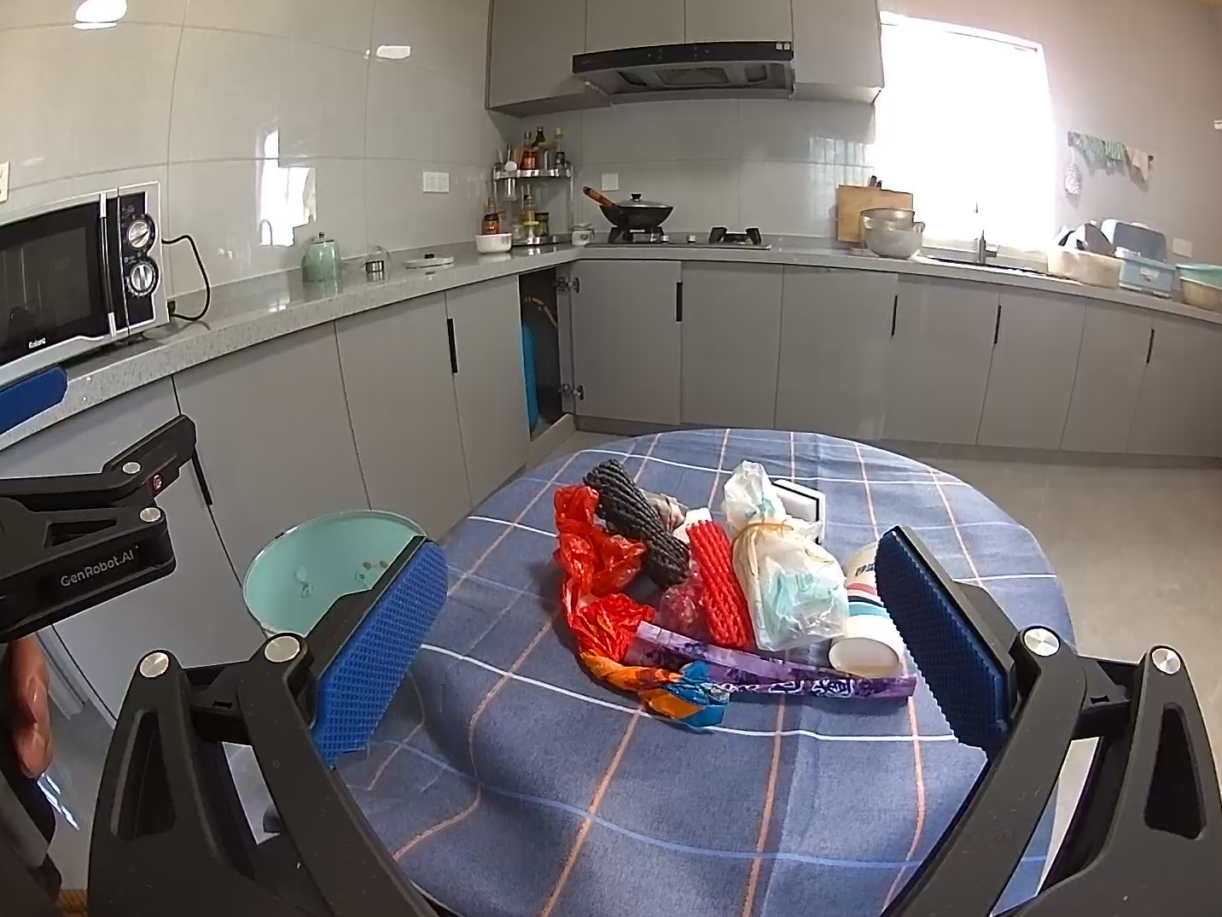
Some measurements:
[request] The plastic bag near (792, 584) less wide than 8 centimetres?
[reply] yes
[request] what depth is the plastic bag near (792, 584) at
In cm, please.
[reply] 33.1
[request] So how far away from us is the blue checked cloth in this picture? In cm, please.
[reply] 21.9
